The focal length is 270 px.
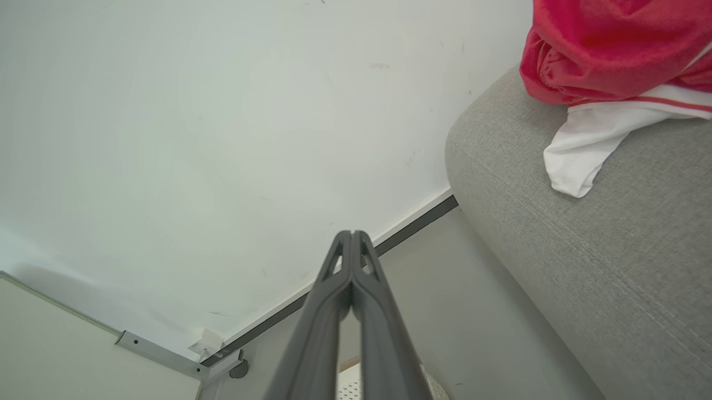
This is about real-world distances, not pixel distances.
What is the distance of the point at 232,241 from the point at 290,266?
19.0 cm

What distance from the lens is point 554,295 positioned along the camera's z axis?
0.768 ft

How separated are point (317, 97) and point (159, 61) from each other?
0.327m

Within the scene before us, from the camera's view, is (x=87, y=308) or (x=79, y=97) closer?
(x=79, y=97)

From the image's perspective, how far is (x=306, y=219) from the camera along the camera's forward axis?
0.773 meters

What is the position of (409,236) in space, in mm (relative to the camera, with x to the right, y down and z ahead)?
(166, 48, 835)

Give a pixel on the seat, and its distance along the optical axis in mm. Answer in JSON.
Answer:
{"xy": [600, 267], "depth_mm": 186}

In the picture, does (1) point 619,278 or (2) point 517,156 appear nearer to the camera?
(1) point 619,278

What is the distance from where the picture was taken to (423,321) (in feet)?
2.046

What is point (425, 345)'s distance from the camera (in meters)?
0.582

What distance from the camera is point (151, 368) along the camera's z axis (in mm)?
817

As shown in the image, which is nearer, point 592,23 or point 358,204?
point 592,23

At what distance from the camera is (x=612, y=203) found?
187mm

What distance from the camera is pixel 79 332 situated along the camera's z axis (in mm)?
721

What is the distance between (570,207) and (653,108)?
8.3 centimetres

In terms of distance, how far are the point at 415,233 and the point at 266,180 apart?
456 millimetres

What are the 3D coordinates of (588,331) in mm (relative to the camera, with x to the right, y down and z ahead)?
(182, 86, 202)

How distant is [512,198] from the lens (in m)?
0.276
